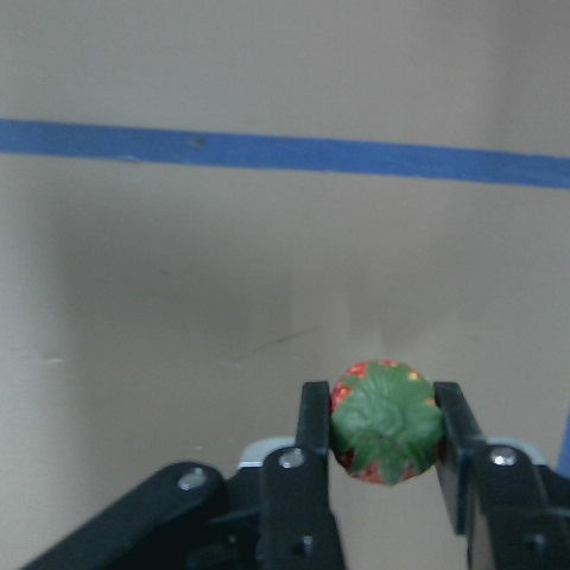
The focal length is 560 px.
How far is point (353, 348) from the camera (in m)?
0.192
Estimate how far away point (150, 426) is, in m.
0.197
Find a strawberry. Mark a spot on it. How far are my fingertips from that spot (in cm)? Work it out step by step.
Where the fingertips would meet: pixel (382, 418), depth ≈ 15.9 cm
Strawberry: pixel (386, 420), depth ≈ 13.7 cm
Ahead = object depth − fingertip depth = 13.7 − 15.9 = -2.2 cm
Right of the fingertips ≈ -0.1 cm
Down from the fingertips ≈ -0.5 cm
Distance = √(ahead² + right² + down²) = √((-2.2)² + (-0.1)² + (-0.5)²) = 2.3 cm
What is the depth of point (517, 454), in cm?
11.4
